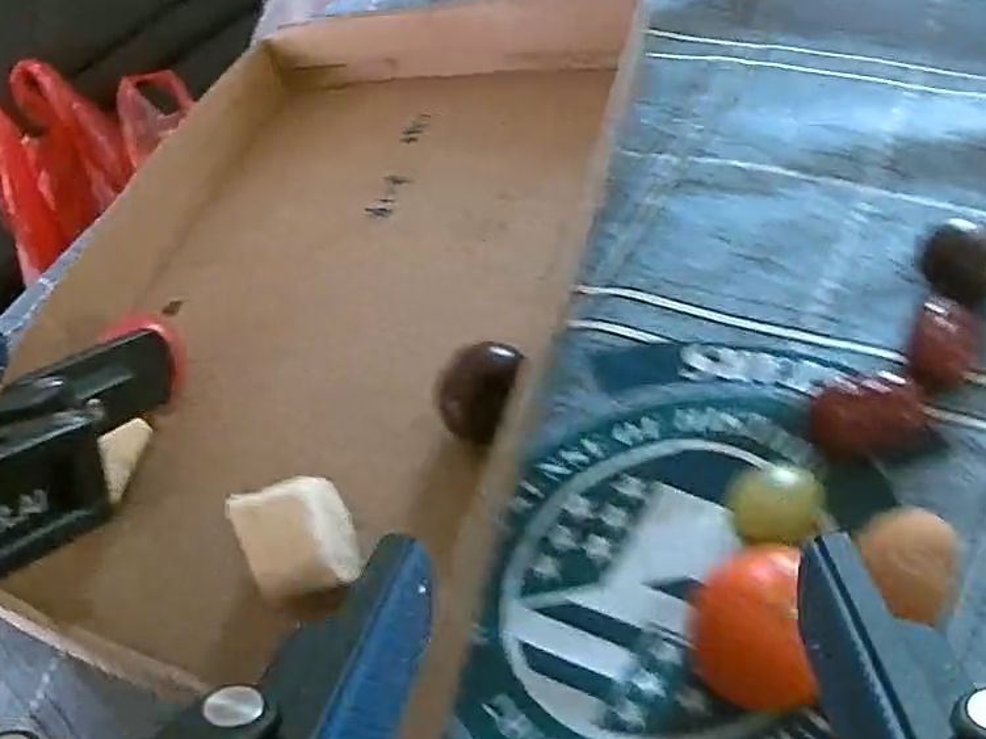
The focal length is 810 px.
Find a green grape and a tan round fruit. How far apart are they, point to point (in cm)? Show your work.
Green grape: at (776, 507), depth ≈ 17.9 cm
Tan round fruit: at (907, 549), depth ≈ 16.0 cm
Gap in the image plane ≈ 2.6 cm
Depth gap = 17.9 - 16.0 = 1.9 cm
Distance = √(gap in the image plane² + depth gap²) = √(2.6² + 1.9²) = 3.2 cm
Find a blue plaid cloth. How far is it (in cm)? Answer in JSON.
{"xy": [885, 40], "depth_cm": 31.3}
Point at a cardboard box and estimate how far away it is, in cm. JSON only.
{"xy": [374, 198], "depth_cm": 30.3}
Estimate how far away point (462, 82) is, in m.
0.347
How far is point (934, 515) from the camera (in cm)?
16.6
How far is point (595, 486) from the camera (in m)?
0.211
